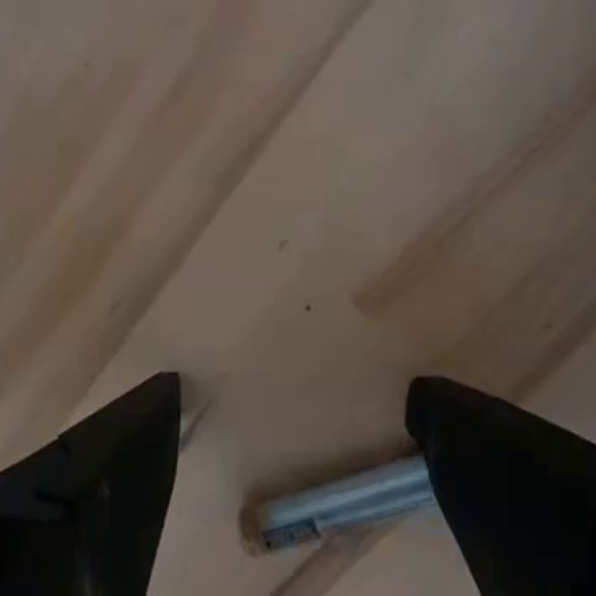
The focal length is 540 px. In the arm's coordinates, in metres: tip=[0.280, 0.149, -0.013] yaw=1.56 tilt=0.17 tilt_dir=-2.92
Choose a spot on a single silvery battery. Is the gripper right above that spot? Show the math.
Single silvery battery: pixel (343, 504)
Going straight down, the gripper lands at: (296, 396)
Offset right in the picture ≈ 0.008 m
Offset up in the picture ≈ -0.017 m
Picture right, in the arm's axes = (cos(yaw), sin(yaw)) = (cos(1.56), sin(1.56)) = (0.011, 1.000)
Picture up, in the arm's axes = (-sin(yaw), cos(yaw)) = (-1.000, 0.011)
Move = offset right × picture right + offset up × picture up = 0.008 × (0.011, 1.000) + (-0.017) × (-1.000, 0.011) = (0.017, 0.008) m
Target = tip + move = (0.280, 0.149) + (0.017, 0.008) = (0.297, 0.157) m
Distance to move = √(0.017² + 0.008²) = 0.019 m
Lined up (within 0.02 m)? 0.019 < 0.02, so yes
